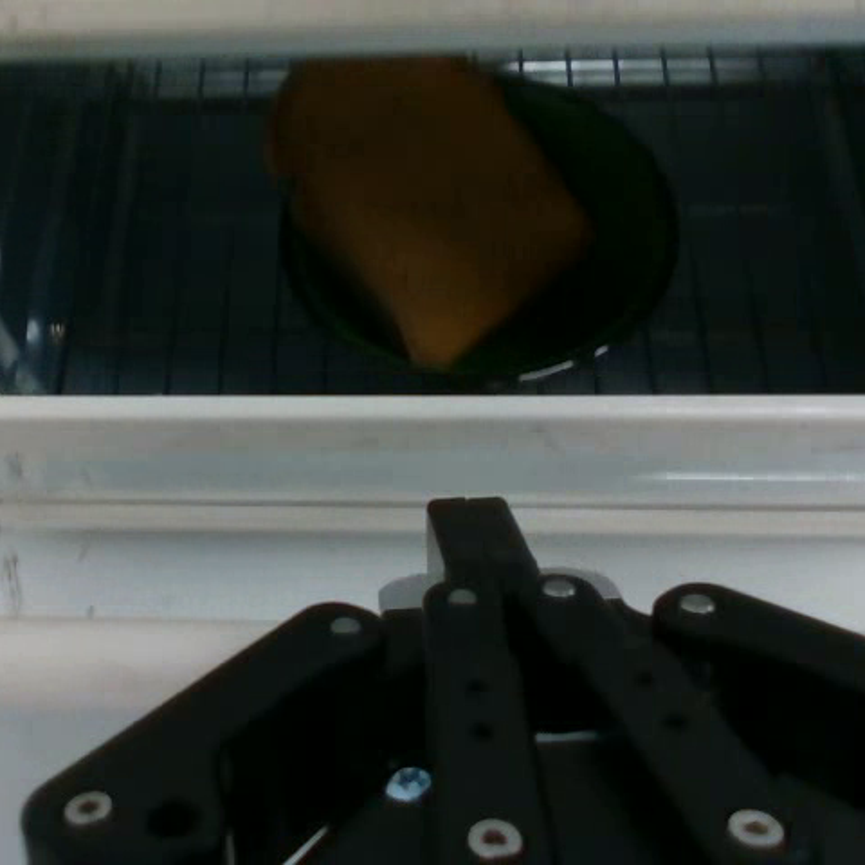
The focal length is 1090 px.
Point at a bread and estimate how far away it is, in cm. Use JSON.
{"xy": [437, 202], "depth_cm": 45.1}
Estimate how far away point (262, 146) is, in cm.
59.7
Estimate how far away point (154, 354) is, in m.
0.523
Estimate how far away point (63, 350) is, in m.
0.480
